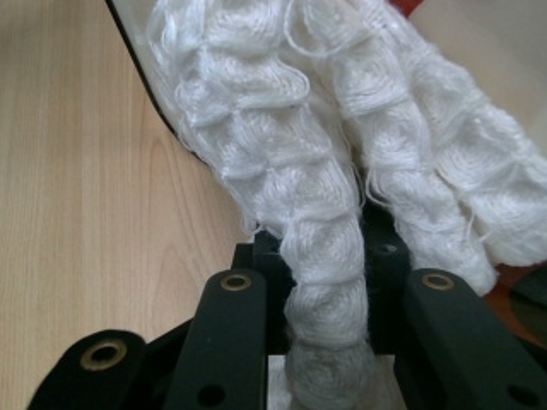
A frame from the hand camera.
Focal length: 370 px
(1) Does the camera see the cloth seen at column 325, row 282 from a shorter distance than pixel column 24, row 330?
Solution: Yes.
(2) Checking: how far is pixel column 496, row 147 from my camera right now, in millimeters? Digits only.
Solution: 77
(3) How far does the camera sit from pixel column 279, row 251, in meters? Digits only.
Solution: 0.080
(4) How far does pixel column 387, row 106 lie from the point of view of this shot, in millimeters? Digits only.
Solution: 75
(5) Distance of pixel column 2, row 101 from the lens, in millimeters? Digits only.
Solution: 252
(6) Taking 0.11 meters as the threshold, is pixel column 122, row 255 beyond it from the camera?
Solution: Yes.
